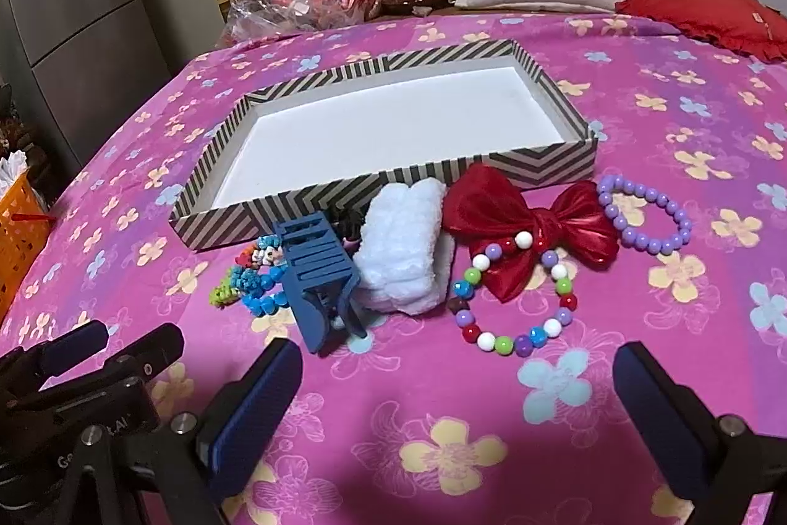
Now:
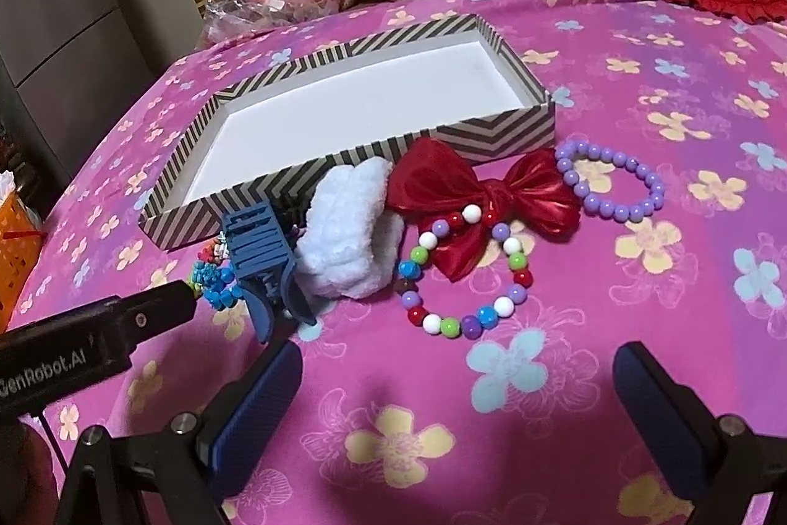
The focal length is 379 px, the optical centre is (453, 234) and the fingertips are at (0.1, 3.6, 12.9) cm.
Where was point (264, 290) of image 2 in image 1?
[319, 301]
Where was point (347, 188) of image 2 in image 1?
[405, 207]
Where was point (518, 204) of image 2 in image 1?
[564, 233]
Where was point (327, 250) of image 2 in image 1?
[389, 267]
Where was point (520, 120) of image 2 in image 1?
[566, 153]
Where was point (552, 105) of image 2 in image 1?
[595, 141]
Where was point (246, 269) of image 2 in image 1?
[309, 282]
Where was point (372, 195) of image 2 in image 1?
[431, 215]
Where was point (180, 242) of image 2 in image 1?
[211, 244]
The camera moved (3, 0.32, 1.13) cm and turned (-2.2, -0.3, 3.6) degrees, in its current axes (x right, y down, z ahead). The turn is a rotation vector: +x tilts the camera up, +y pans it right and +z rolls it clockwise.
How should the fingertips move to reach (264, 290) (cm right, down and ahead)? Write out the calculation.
In image 1: (319, 301)
Lens distortion: too large to triangulate
Depth by eye ≈ 16.4 cm
Right of the camera ≈ -9.0 cm
Down from the camera ≈ 2.7 cm
Offset = (right, down, depth) − fingertips = (-9.0, 2.7, 16.4) − (0.1, 3.6, 12.9) = (-9.1, -0.9, 3.5) cm
Would closing now pinch that exact spot? no
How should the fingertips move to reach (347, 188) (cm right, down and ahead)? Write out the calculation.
In image 1: (405, 207)
Lens distortion: small
Corrected for the turn = (405, 207) rotated by (2.2, 0.3, -3.6) degrees = (405, 195)
Shift in x = 405 − 347 = 58 px
Pixels from centre = 405 − 453 = -48 px
Depth = (focal length × move right − pixels from centre × move ahead) ÷ shift = (379 × 3 − (-48) × 1.13) ÷ 58 = (1137 − (-54.24)) ÷ 58 = 1191.24 ÷ 58 = 20.5 cm
Right of the camera ≈ -5.9 cm
Down from the camera ≈ -2.6 cm
Offset = (right, down, depth) − fingertips = (-5.9, -2.6, 20.5) − (0.1, 3.6, 12.9) = (-6.0, -6.2, 7.6) cm
Would closing now pinch that exact spot? no
